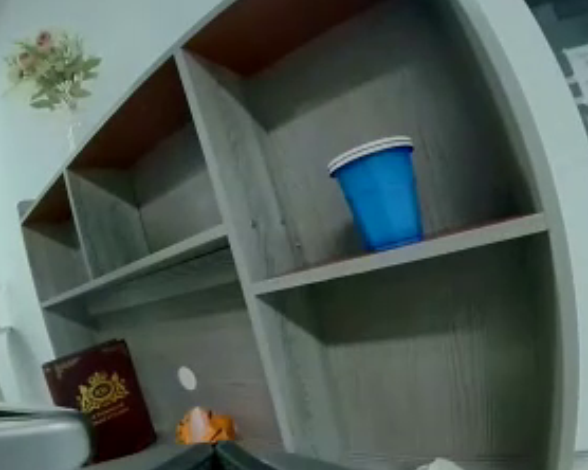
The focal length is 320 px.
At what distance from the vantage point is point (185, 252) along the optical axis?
0.378 m

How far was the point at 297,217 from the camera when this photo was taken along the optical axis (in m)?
0.424

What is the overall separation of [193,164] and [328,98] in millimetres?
234

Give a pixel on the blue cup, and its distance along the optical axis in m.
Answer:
(383, 193), 0.263 m

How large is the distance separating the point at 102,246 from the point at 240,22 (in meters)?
0.406

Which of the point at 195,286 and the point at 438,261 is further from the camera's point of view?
the point at 195,286

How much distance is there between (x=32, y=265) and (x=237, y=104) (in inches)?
25.03

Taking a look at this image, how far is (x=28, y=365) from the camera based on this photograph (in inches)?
40.79

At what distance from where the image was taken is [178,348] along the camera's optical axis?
55.5 centimetres

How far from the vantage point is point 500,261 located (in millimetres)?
325

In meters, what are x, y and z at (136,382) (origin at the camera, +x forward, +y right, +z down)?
(0.524, -0.301, 0.284)

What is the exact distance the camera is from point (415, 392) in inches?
14.41

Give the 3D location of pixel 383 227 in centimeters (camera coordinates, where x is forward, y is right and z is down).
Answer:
(26.6, 7.3, -0.7)

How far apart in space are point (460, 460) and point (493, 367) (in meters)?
0.133

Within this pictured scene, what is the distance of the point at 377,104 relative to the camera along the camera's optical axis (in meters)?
0.372

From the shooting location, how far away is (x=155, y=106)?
0.423 meters

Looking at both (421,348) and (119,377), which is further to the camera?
(119,377)

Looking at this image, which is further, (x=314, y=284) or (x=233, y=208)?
(x=314, y=284)
